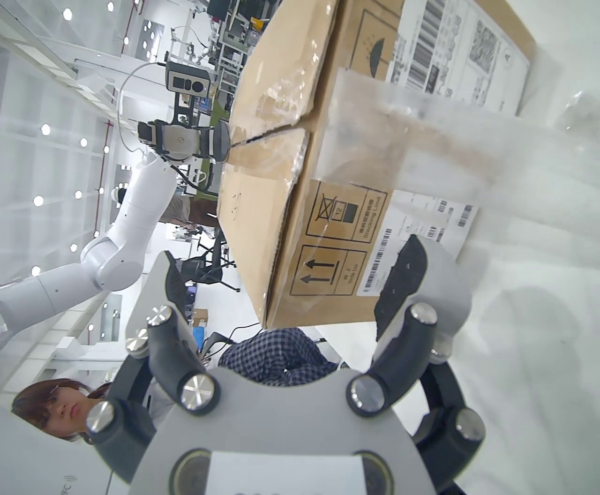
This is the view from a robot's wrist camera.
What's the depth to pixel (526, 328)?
It's roughly 13.9 cm from the lens.
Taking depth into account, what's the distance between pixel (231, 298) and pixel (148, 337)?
About 319.2 cm.
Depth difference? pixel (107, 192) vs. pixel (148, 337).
Pixel (107, 192) sits 563.3 cm further back.
